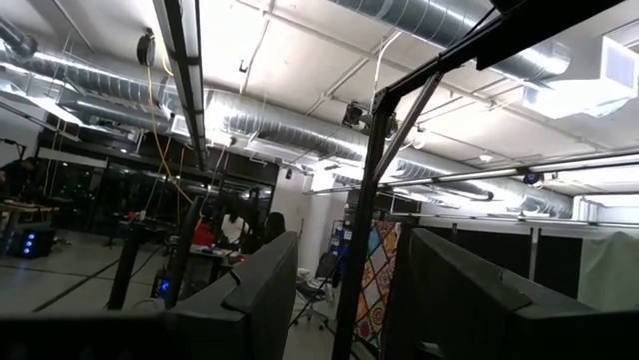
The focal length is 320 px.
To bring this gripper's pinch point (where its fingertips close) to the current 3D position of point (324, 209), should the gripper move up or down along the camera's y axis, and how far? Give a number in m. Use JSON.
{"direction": "down", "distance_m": 0.475}

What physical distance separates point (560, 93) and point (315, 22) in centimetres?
204.1

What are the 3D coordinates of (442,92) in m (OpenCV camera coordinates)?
(1.294, -0.972, 3.452)

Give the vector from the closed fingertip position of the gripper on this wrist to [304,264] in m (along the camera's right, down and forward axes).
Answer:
(-0.339, 1.460, 5.795)

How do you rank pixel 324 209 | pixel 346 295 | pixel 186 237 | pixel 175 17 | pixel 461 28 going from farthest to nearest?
pixel 324 209 → pixel 461 28 → pixel 175 17 → pixel 186 237 → pixel 346 295

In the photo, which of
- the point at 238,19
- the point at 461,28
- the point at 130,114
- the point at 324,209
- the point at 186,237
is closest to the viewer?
the point at 186,237

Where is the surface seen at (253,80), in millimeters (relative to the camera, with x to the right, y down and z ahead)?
(-906, -1348, 4239)

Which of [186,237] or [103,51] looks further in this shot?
[103,51]

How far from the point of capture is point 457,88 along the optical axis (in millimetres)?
3348

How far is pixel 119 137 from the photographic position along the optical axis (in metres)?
5.397

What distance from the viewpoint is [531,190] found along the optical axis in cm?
490.2

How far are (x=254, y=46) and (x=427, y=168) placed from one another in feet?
10.412

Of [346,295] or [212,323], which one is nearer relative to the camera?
[212,323]

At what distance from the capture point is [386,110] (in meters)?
0.870

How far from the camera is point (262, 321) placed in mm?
67

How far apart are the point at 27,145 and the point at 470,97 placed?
631.5 cm

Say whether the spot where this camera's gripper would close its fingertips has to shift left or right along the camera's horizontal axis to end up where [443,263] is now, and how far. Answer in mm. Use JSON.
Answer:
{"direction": "right", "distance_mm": 20}

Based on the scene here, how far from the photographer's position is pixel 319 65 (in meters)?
3.610

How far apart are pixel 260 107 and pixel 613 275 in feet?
13.876

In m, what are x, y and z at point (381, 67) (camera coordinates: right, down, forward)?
(0.634, -1.226, 3.420)

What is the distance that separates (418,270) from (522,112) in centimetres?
411.4

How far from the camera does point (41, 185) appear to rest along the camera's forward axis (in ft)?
16.734

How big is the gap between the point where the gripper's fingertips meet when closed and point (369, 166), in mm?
760

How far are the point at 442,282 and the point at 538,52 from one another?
8.062 ft

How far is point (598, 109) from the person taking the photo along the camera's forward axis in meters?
2.273

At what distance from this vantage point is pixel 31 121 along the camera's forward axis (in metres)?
5.008

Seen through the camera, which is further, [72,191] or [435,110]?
[72,191]
